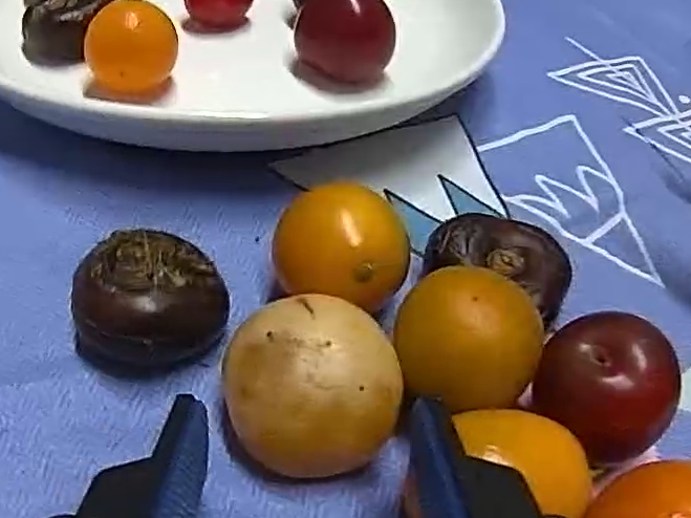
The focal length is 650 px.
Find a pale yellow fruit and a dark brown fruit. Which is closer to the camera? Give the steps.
Pale yellow fruit: at (314, 384), depth ≈ 13.1 cm
Dark brown fruit: at (151, 300), depth ≈ 15.1 cm
Compare the depths: 13.1 < 15.1
Closer to the camera: pale yellow fruit
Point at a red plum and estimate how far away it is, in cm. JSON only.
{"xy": [607, 386], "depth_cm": 13.3}
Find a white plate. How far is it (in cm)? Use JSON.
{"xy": [429, 90], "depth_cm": 20.6}
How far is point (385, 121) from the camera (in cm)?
21.3
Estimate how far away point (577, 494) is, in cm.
11.8
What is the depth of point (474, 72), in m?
0.221
